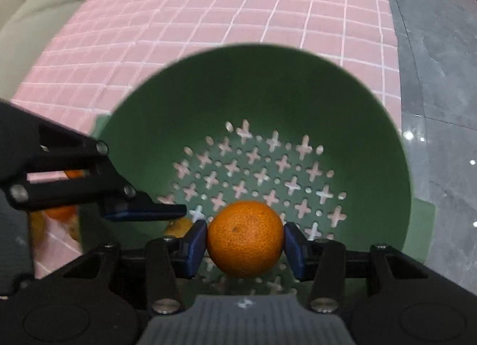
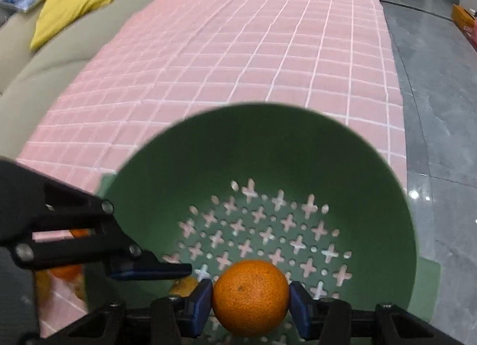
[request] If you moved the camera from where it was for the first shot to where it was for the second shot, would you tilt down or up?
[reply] Up.
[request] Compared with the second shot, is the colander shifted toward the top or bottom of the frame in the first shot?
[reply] Top.
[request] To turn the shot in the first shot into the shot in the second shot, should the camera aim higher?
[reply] Yes.
